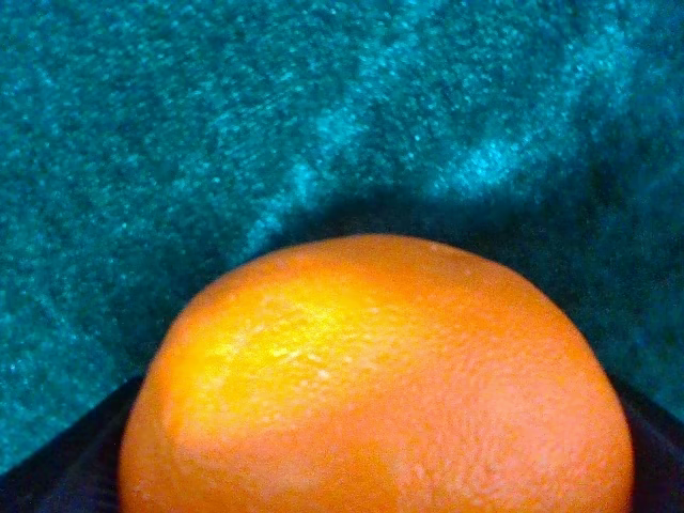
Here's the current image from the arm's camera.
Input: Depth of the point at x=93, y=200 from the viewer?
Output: The point at x=93, y=200 sits 0.113 metres from the camera.
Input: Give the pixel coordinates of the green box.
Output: I can't see the green box here.
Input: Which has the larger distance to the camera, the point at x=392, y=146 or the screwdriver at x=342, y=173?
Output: I'd need a view that shows the screwdriver, and this one doesn't.
